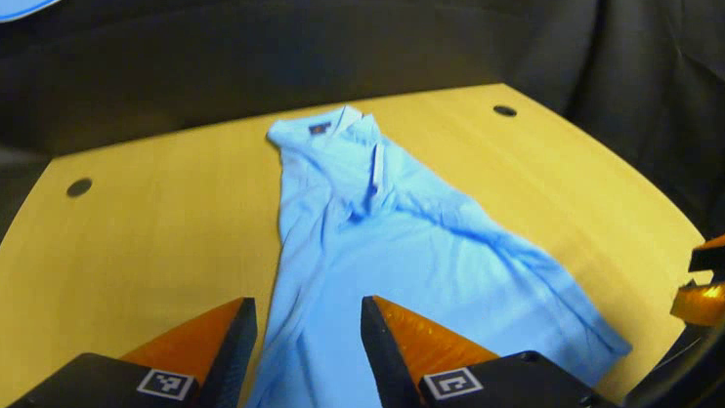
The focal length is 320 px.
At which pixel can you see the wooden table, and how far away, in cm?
[145,243], 30.8 cm

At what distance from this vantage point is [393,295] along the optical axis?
0.285 meters

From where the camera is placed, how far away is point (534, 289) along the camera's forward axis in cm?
28.6

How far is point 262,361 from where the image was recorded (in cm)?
22.2

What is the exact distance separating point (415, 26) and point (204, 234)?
0.517 m

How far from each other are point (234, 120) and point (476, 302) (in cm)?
50.4

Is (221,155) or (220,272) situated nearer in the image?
(220,272)

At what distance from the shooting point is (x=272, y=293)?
28.4 centimetres

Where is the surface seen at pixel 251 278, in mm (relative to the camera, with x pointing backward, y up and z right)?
(-294, -89, -108)

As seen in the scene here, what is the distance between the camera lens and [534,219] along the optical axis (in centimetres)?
37.3

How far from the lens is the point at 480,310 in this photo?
0.271m

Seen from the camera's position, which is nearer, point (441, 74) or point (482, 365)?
point (482, 365)

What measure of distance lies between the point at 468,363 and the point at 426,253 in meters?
0.235

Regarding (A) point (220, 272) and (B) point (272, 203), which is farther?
(B) point (272, 203)

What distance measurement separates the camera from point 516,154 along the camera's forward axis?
482 mm

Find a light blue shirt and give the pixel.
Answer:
[389, 263]

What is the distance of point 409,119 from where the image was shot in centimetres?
54.7

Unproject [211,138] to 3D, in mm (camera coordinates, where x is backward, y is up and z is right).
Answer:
(-484, 126, -260)

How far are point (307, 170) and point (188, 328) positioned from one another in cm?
33.3
